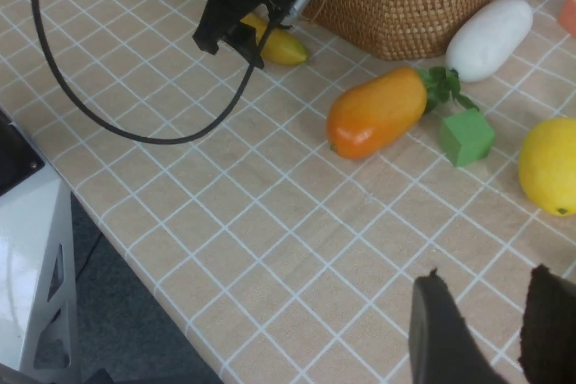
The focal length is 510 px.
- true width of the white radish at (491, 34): 5.5 cm
